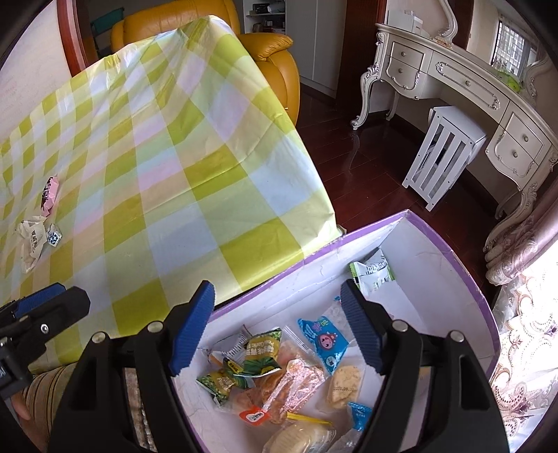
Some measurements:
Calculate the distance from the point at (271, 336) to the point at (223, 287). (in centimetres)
9.5 cm

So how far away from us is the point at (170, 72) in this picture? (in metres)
0.271 m

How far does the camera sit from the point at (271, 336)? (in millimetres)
209 mm

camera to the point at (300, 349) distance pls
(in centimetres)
20.8 cm

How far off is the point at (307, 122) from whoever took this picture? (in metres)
1.367 m

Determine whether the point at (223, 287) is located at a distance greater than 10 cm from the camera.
yep

